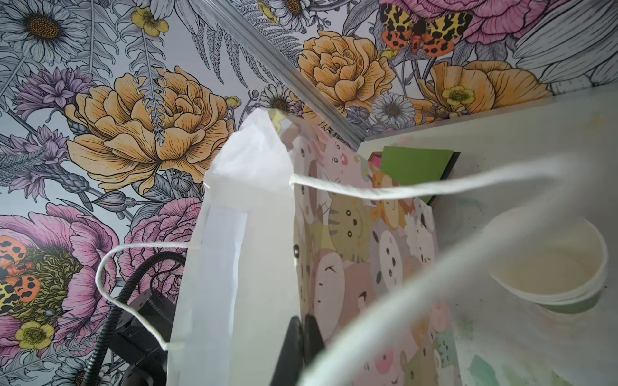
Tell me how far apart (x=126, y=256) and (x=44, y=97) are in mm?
347

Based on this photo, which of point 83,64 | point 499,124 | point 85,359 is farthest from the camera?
point 85,359

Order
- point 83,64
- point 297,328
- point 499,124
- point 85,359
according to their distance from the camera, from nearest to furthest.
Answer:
point 297,328, point 499,124, point 83,64, point 85,359

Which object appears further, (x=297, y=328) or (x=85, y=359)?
(x=85, y=359)

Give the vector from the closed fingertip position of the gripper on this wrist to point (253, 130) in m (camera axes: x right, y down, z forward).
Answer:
(-0.037, -0.103, 0.071)

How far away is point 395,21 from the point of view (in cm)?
41.8

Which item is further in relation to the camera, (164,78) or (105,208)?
(164,78)

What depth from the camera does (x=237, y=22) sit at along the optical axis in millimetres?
586

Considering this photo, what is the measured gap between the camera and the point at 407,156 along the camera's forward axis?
49.5 cm

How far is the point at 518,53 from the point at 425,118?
22.8 cm

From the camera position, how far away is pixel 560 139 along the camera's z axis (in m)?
0.349

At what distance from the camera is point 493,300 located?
0.328 meters

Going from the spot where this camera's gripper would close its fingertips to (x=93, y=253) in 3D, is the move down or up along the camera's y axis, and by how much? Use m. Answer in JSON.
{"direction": "down", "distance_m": 0.056}

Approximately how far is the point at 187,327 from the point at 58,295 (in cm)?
52.1

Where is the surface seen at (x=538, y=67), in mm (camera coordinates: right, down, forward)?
(406, -221, 373)

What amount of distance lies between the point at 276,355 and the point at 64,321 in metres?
0.609

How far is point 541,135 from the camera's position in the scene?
37.2 cm

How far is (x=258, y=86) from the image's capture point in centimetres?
64.5

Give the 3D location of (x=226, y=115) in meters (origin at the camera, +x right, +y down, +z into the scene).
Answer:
(-0.216, -0.233, 0.609)

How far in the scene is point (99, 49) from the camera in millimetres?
471

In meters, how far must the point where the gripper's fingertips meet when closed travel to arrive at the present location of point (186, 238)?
0.589

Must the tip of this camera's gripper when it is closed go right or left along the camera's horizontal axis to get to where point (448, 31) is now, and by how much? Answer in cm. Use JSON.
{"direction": "right", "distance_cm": 26.4}

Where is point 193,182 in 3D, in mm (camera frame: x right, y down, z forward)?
(-297, -54, 585)

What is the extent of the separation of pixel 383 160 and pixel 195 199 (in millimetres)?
517

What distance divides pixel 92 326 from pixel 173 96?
550mm

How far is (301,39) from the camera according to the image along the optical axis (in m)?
0.560

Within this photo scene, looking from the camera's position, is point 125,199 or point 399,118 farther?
point 399,118
